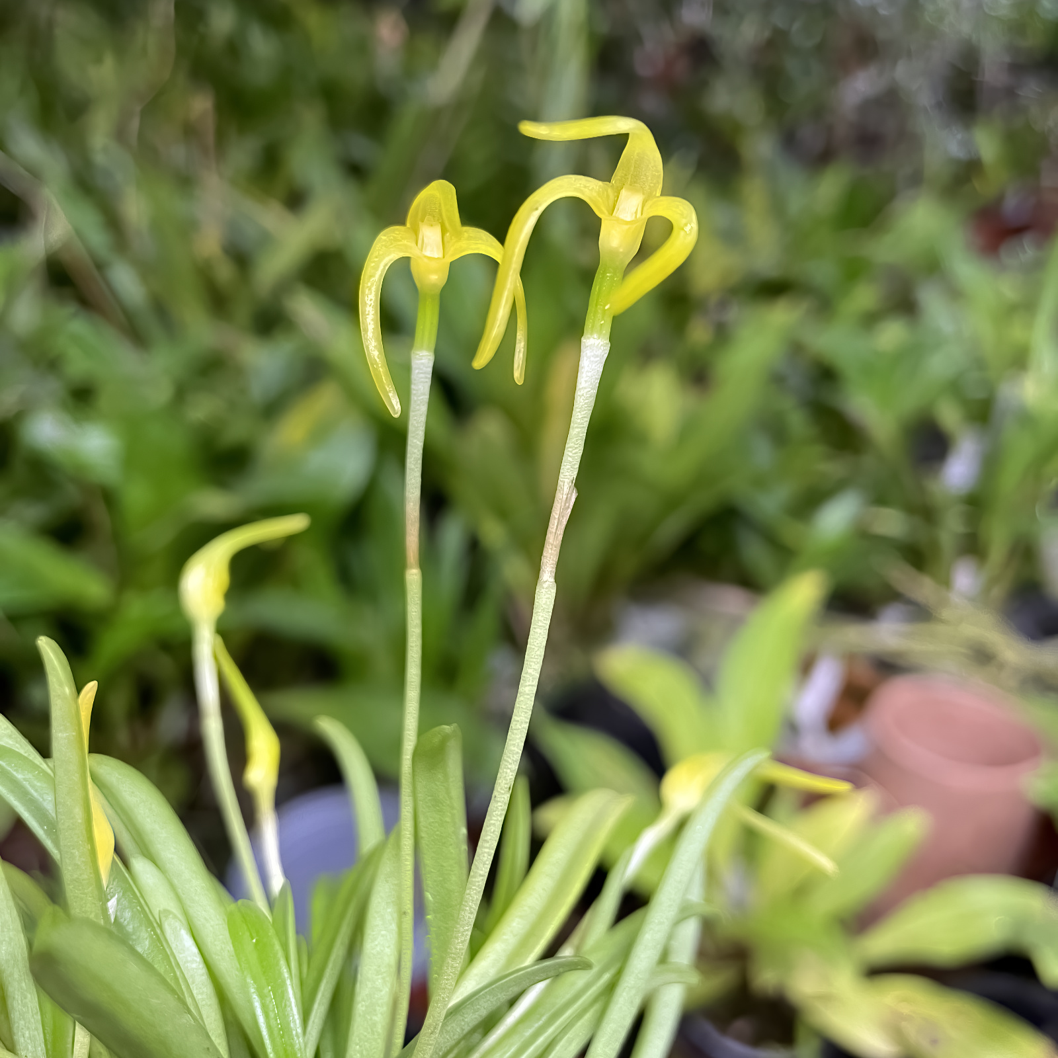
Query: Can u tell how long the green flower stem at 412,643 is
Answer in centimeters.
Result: 9.9 centimetres
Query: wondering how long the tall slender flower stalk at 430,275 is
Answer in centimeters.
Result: 10.8 centimetres
